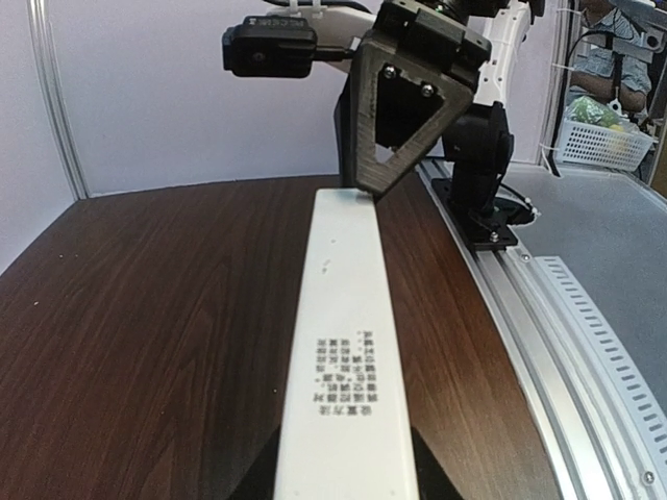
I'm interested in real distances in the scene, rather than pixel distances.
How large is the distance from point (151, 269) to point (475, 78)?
1.300ft

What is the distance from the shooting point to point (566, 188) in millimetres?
554

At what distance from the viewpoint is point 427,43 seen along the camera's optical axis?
0.158 meters

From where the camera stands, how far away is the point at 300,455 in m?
0.066

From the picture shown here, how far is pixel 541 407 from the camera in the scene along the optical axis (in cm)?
22.7

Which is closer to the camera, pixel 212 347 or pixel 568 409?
pixel 568 409

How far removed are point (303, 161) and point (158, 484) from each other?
22.57 inches

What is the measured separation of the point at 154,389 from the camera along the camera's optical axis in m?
0.251

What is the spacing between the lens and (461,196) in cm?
44.8

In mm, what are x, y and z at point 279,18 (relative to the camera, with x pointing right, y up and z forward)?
(-36, 139, 167)

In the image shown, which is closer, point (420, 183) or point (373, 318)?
point (373, 318)

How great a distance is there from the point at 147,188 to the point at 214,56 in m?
0.313

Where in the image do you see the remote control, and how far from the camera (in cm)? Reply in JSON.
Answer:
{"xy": [349, 344], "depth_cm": 9.3}

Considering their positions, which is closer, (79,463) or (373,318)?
(373,318)

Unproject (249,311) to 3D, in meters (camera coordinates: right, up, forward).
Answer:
(-0.090, -0.050, 0.328)

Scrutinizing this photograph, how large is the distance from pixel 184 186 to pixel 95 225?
7.13 inches

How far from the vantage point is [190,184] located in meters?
0.600

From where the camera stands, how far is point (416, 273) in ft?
1.216
